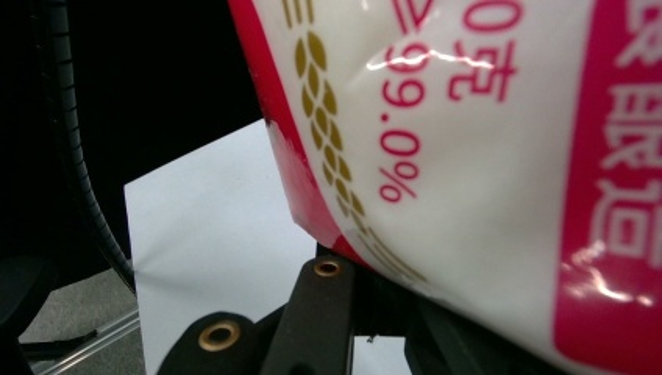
Input: If I'm looking through this camera, how far away is the surface at (x=194, y=264)? Report lengths in centimeters. Roughly is fine.
Output: 27 centimetres
Input: How far back from the lens is the surface at (x=478, y=272)? Report lengths in centimeters. Roughly is fine.
Output: 6 centimetres
Input: Next: the surface at (x=547, y=339) or the surface at (x=283, y=252), which is closer to the camera?
Output: The surface at (x=547, y=339)
